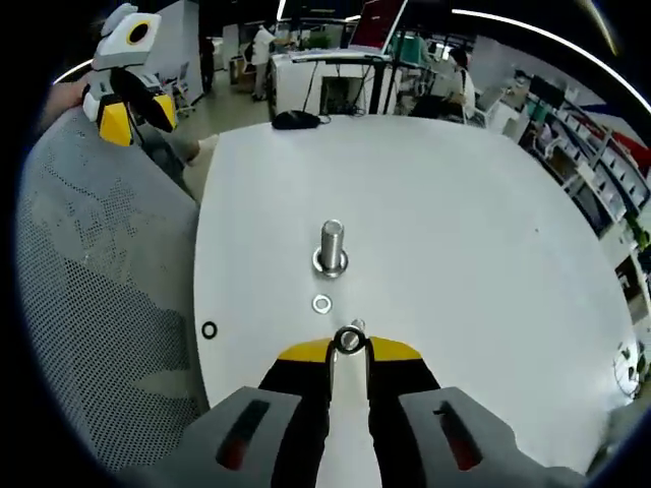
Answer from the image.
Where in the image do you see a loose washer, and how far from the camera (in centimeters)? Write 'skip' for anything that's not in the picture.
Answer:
<321, 303>, 20.9 cm
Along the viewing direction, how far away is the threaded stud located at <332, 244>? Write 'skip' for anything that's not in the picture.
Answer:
18.6 cm
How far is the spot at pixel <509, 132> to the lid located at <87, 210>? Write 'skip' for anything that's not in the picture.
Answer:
skip
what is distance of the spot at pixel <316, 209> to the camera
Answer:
28.4 cm
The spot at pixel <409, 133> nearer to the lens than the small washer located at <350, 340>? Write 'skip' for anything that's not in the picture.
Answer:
no
